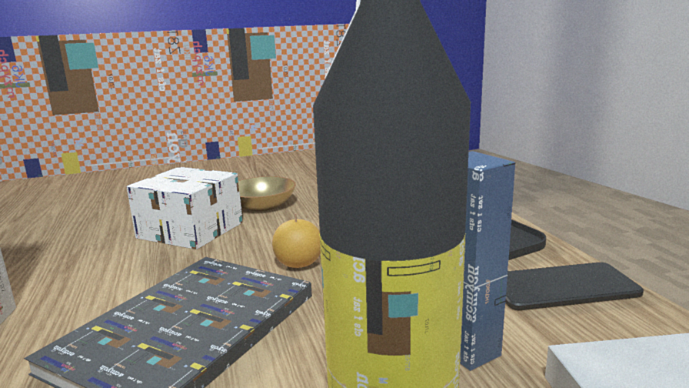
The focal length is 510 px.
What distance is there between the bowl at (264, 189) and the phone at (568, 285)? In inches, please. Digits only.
19.9
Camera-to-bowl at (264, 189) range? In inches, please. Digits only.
34.1
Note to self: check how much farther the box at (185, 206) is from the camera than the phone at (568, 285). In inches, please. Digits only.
4.9
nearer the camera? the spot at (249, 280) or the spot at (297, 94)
spot at (249, 280)
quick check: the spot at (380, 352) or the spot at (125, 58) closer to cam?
spot at (380, 352)
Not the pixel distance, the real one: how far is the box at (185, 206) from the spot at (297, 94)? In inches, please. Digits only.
21.7
